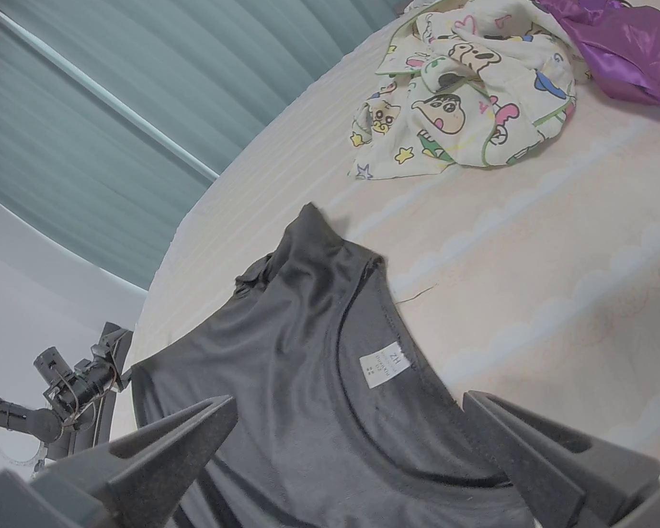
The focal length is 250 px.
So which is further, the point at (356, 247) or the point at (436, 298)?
The point at (356, 247)
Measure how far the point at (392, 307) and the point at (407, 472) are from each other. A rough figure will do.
11 centimetres
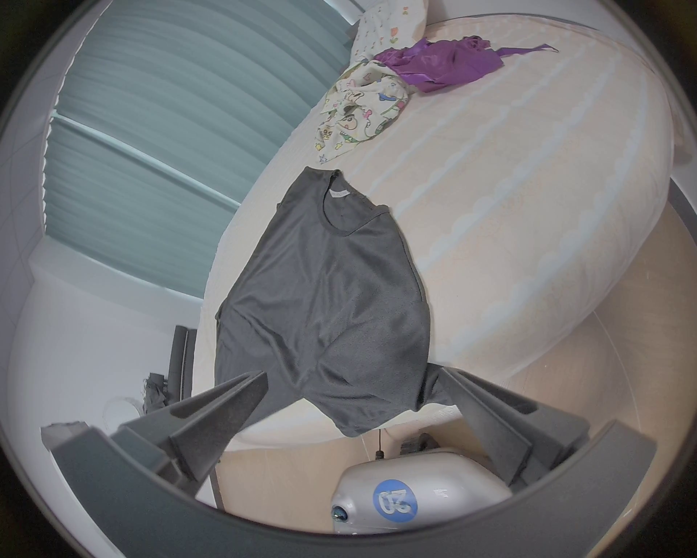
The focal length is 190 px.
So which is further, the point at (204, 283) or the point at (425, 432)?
The point at (204, 283)
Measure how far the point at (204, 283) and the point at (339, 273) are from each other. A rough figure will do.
262 centimetres
